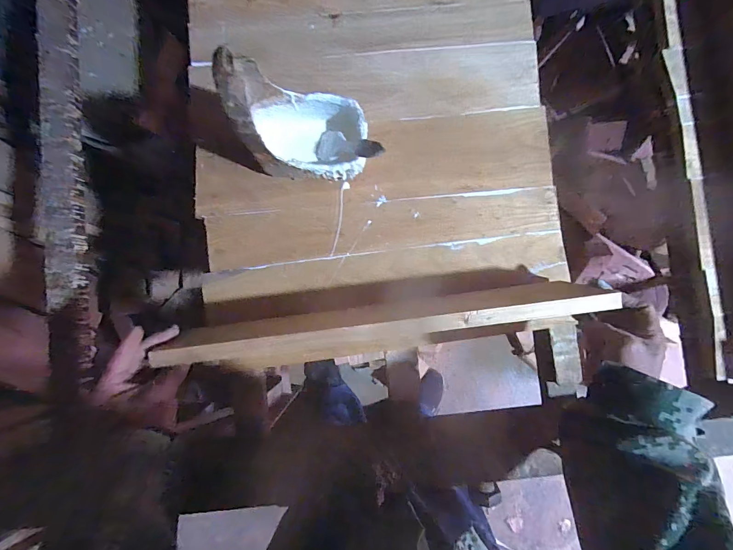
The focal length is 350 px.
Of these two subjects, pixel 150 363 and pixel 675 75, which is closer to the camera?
pixel 150 363

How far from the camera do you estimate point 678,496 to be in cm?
30.7

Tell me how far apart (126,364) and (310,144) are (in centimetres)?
38.3

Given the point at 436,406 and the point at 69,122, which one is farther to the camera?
the point at 436,406

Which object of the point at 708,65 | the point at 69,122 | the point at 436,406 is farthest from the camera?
the point at 436,406

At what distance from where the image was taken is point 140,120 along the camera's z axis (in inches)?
36.72

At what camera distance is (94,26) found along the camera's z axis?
2.563 feet

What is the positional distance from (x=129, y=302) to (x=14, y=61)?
78.2cm

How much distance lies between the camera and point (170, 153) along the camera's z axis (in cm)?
112.5

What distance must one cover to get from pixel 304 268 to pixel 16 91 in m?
1.20

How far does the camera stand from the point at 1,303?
1.08 m

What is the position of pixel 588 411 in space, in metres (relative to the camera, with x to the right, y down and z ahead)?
(0.242, 0.149, 0.383)

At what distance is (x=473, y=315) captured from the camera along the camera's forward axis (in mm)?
415

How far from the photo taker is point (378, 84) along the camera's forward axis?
1.881ft

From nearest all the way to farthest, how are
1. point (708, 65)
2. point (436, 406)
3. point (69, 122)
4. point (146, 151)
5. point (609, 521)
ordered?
point (609, 521) < point (708, 65) < point (69, 122) < point (146, 151) < point (436, 406)

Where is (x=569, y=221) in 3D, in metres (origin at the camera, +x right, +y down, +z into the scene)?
(0.638, -0.166, 1.101)

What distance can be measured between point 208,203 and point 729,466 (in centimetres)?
202.6

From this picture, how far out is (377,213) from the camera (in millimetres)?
550

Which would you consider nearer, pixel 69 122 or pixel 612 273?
pixel 69 122

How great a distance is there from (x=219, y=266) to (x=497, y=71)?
0.53 meters

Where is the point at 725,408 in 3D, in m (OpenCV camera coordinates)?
(0.589, 0.219, 0.576)

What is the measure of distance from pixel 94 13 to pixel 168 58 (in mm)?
158

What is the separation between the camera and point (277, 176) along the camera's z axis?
0.54m
